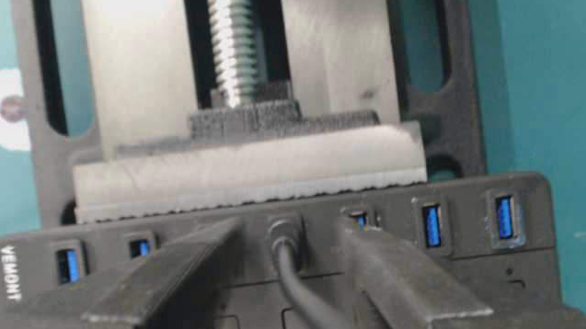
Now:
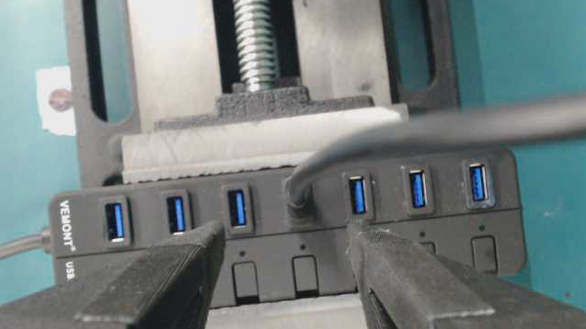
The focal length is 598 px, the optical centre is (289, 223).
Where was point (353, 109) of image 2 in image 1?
[354, 128]
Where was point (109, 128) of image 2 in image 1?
[68, 143]
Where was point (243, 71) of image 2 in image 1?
[220, 80]
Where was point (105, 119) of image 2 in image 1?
[64, 132]
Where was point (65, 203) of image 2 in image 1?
[9, 249]
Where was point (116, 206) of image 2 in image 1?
[69, 252]
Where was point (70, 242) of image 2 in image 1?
[16, 295]
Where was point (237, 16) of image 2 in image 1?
[212, 11]
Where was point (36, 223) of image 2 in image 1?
out of view
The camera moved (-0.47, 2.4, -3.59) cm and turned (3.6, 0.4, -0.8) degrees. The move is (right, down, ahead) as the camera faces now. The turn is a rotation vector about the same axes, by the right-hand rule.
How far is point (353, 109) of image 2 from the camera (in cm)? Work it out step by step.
Match in image 1: (354, 128)
Lens distortion: small
Without the rotation = (354, 128) rotated by (-3.6, -0.4, 0.8) degrees = (350, 167)
Disparity in y = 167 - 109 = 58 px
Pixels from centre = 167 - 223 = -56 px
Depth = (focal length * move down - pixels from centre * move ahead) / disparity = (598 * 2.4 - (-56) * (-3.59)) / 58 = (1435.2 - 201.04) / 58 = 1234.16 / 58 = 21.3 cm
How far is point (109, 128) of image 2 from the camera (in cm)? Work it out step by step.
Match in image 1: (68, 143)
Lens distortion: small
Without the rotation = (68, 143) rotated by (-3.6, -0.4, 0.8) degrees = (66, 178)
Disparity in y = 178 - 128 = 50 px
Pixels from centre = 178 - 223 = -45 px
Depth = (focal length * move down - pixels from centre * move ahead) / disparity = (598 * 2.4 - (-45) * (-3.59)) / 50 = (1435.2 - 161.55) / 50 = 1273.65 / 50 = 25.5 cm
